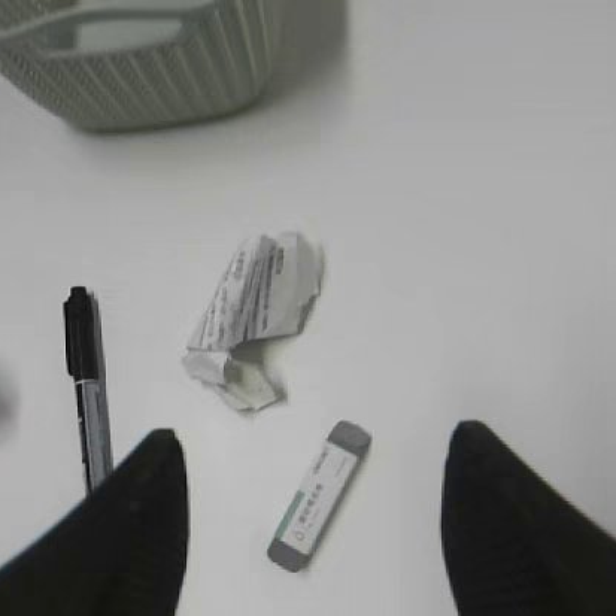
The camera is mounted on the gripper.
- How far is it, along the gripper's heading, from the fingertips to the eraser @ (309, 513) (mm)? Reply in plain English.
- The gripper's remaining advance to be level with the eraser @ (309, 513) is 137 millimetres.
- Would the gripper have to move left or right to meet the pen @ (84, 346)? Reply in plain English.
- Measured against the claw, the pen @ (84, 346) lies left.
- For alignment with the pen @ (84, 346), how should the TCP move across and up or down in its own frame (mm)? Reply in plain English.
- Aligning the claw with the pen @ (84, 346) in the gripper's own frame takes 103 millimetres to the left and 72 millimetres down.
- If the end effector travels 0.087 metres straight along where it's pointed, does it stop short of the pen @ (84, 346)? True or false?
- True
